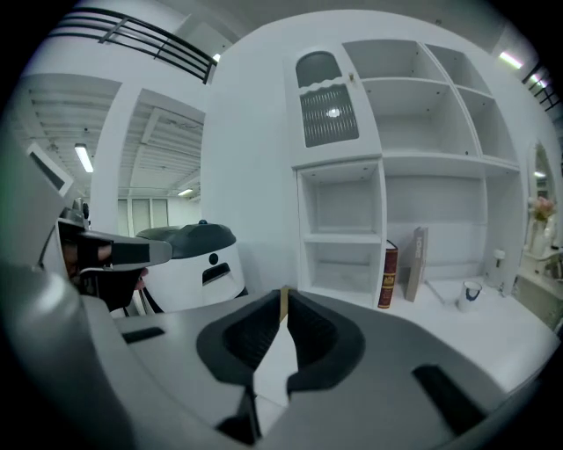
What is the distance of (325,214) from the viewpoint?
2.170 feet

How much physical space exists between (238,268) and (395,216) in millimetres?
872

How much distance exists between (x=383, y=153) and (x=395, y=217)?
34.6 cm

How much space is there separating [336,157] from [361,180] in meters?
0.264

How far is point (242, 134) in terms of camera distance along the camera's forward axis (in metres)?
0.901

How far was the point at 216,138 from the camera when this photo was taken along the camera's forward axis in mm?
1066

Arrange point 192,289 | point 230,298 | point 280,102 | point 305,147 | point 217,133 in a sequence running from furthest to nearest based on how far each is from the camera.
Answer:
point 217,133, point 280,102, point 230,298, point 192,289, point 305,147

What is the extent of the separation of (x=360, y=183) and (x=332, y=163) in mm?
259

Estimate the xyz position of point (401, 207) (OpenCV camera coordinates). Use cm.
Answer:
(54.6, -8.0, 49.4)

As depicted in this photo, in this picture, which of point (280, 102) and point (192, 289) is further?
point (280, 102)

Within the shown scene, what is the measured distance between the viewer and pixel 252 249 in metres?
0.944

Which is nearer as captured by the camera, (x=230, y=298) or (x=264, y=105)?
(x=230, y=298)

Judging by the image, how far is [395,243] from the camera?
1.700 ft

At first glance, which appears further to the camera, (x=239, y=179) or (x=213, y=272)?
(x=239, y=179)

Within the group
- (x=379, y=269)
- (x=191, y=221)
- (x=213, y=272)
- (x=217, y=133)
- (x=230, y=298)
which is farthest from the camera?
(x=191, y=221)

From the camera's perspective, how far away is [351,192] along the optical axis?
588 mm

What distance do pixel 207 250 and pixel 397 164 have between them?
0.843 m

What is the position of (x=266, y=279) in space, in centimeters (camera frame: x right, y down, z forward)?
(-11.8, 39.3, 90.7)

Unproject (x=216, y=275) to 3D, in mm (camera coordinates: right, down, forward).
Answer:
(-323, 245, 583)

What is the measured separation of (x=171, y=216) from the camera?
4873 millimetres

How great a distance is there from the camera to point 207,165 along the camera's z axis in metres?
1.160

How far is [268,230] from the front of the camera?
0.856 meters

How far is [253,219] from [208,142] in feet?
3.321
